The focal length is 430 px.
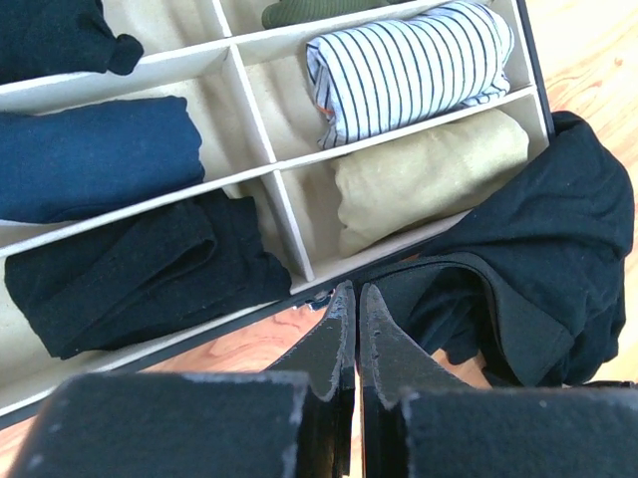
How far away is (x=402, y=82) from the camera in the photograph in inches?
8.19

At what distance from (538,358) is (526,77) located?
0.532 ft

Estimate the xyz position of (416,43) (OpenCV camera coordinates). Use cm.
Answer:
(4.8, -9.6, 20.7)

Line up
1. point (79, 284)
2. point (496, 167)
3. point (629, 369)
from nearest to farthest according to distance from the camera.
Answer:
point (79, 284) < point (496, 167) < point (629, 369)

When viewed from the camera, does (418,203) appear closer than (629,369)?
Yes

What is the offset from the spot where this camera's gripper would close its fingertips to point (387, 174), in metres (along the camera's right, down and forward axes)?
(0.022, -0.052, 0.075)

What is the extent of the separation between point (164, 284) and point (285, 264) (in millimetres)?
61

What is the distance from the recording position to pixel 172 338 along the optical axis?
0.195m

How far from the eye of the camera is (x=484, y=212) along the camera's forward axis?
22.0cm

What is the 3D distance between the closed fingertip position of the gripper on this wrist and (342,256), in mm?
88

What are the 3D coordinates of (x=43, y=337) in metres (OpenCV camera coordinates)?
(-0.112, 0.040, 0.186)

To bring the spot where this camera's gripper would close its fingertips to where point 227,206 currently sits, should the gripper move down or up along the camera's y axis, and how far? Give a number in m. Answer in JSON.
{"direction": "up", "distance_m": 0.034}

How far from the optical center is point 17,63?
0.170 metres

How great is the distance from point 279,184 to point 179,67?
7.0cm

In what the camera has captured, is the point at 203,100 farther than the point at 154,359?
Yes

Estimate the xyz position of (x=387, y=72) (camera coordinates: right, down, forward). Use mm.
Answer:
(33, -80, 205)

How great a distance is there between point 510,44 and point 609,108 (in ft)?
0.532

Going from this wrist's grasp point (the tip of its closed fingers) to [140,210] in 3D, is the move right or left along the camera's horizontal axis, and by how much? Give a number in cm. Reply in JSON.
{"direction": "left", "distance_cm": 8.8}

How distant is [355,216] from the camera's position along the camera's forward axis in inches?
8.76

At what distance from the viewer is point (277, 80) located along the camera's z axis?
24.3 cm

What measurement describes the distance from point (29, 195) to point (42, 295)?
4.0 centimetres

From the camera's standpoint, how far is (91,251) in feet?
0.607

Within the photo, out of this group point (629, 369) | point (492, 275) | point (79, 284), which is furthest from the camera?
point (629, 369)

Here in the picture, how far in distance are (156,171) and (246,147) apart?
2.32 inches

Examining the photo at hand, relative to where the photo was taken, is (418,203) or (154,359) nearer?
(154,359)

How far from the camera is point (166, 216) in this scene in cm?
19.1

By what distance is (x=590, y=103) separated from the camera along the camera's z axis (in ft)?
1.023
